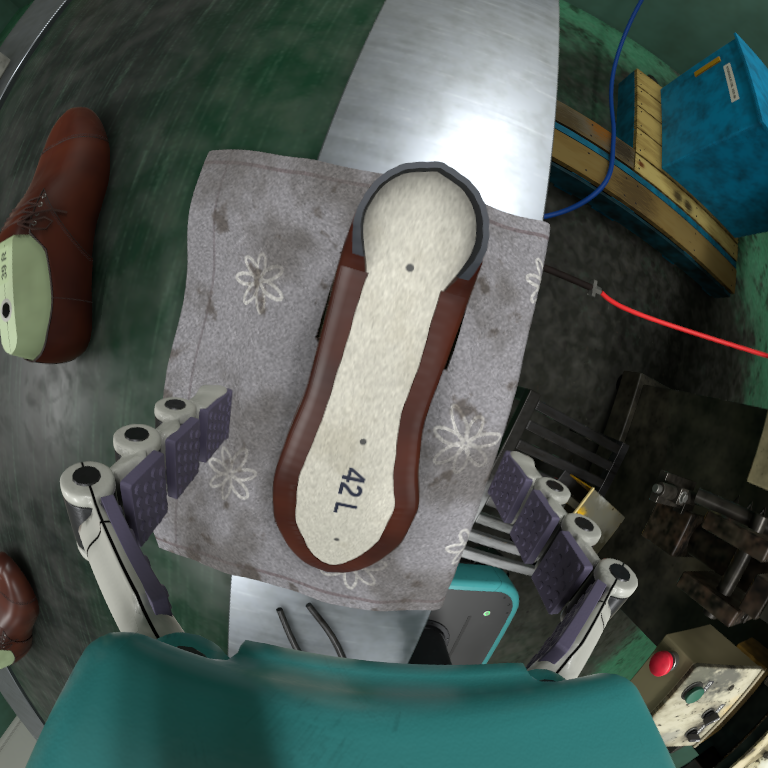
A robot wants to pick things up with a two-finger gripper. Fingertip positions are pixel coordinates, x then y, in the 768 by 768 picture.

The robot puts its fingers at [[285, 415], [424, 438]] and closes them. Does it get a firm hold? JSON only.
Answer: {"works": true}

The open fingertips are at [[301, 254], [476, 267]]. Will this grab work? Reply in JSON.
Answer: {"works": false, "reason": "off_balance"}

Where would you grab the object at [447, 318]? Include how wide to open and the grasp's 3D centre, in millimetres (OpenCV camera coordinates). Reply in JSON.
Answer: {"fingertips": [[285, 413], [424, 437]], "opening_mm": 90, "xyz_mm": [-18, 26, 228]}

